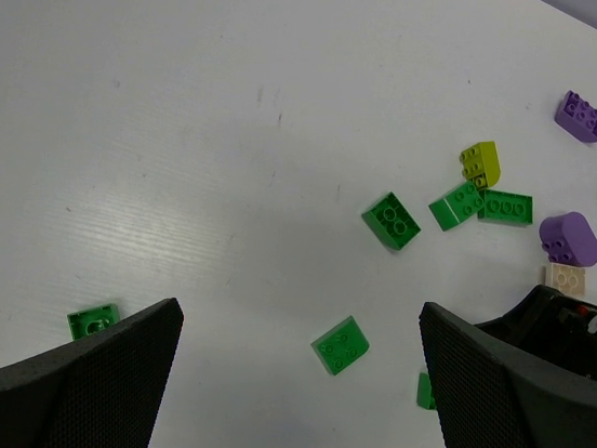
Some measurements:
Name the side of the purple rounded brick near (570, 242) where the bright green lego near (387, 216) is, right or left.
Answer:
Left
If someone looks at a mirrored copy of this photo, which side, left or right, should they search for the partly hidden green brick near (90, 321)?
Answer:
Right
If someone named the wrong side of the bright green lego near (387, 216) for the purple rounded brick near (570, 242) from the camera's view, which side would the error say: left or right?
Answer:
Left
